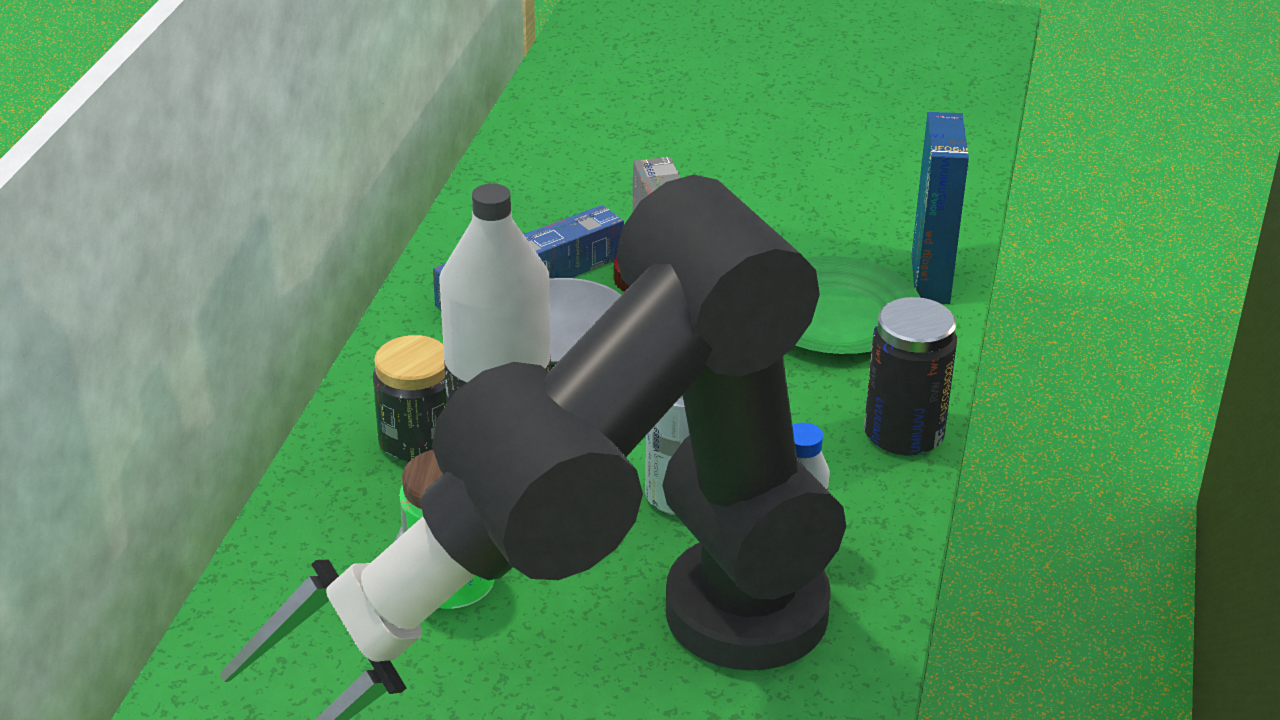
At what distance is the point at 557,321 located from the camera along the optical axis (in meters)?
1.926

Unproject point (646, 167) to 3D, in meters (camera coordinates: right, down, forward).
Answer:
(0.006, -0.180, 1.842)

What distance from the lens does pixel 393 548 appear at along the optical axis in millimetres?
1321

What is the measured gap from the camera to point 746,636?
1.533 meters

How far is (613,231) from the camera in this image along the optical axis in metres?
1.998

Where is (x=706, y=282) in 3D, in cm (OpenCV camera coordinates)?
(4.4, -5.2, 131.3)

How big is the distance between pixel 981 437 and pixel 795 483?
1601 mm

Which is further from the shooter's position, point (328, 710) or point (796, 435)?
point (796, 435)

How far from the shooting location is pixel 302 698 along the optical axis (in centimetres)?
152.2

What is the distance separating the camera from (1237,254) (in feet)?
11.317

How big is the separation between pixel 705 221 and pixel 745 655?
1.248 feet

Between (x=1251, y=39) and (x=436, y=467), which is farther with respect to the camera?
(x=1251, y=39)

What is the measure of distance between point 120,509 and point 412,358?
0.919 ft

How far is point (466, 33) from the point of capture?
2459 millimetres

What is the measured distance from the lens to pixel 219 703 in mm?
1517

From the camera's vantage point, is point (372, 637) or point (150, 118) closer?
point (372, 637)

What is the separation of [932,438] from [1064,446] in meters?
1.310
